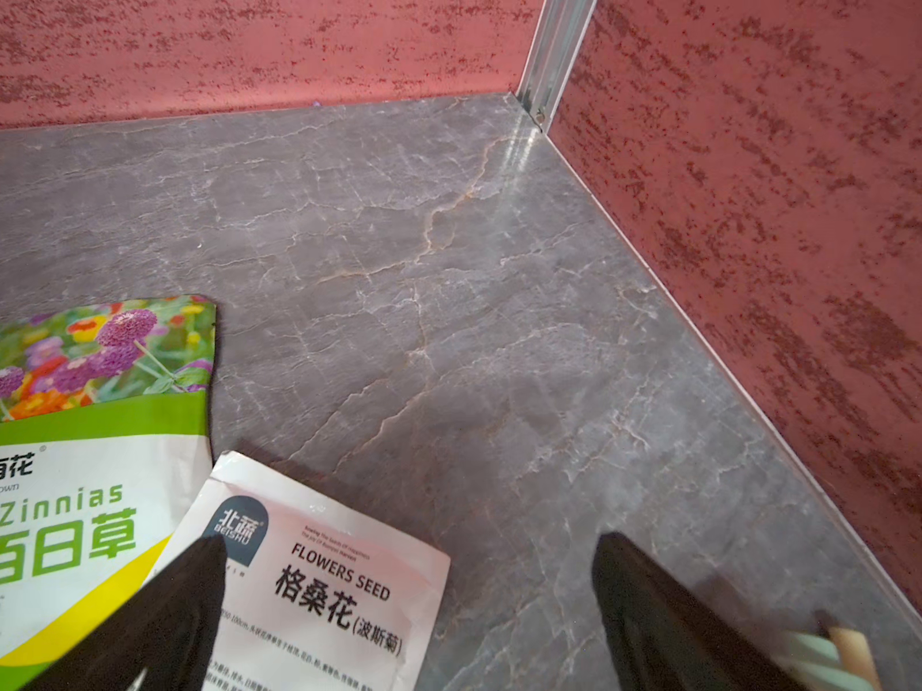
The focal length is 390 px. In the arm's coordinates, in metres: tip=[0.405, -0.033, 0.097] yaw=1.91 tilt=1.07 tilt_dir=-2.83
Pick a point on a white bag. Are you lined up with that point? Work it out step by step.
White bag: pixel (331, 591)
Where the gripper would land if lowered straight down: (394, 587)
Error right in the picture ≈ -0.025 m
Error up in the picture ≈ -0.002 m
Picture right, in the arm's axes = (cos(yaw), sin(yaw)) = (cos(1.91), sin(1.91)) = (-0.333, 0.943)
Picture up, in the arm's axes = (-sin(yaw), cos(yaw)) = (-0.943, -0.333)
Move = error right * picture right + error up * picture up = -0.025 * (-0.333, 0.943) + (-0.002) * (-0.943, -0.333) = (0.010, -0.023) m
New position = tip + move = (0.405, -0.033) + (0.010, -0.023) = (0.415, -0.056) m
Distance to move = sqrt(0.010^2 + (-0.023)^2) = 0.025 m
Lined up (within 0.02 m)? 0.025 >= 0.02, so no
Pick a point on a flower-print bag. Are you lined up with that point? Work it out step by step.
Flower-print bag: pixel (54, 479)
Where the gripper would land if lowered straight down: (394, 587)
Error right in the picture ≈ -0.149 m
Error up in the picture ≈ 0.035 m
Picture right, in the arm's axes = (cos(yaw), sin(yaw)) = (cos(1.91), sin(1.91)) = (-0.333, 0.943)
Picture up, in the arm's axes = (-sin(yaw), cos(yaw)) = (-0.943, -0.333)
Move = error right * picture right + error up * picture up = -0.149 * (-0.333, 0.943) + 0.035 * (-0.943, -0.333) = (0.017, -0.152) m
New position = tip + move = (0.405, -0.033) + (0.017, -0.152) = (0.422, -0.185) m
Distance to move = sqrt(0.017^2 + (-0.152)^2) = 0.153 m
Lined up (within 0.02 m)? 0.153 >= 0.02, so no
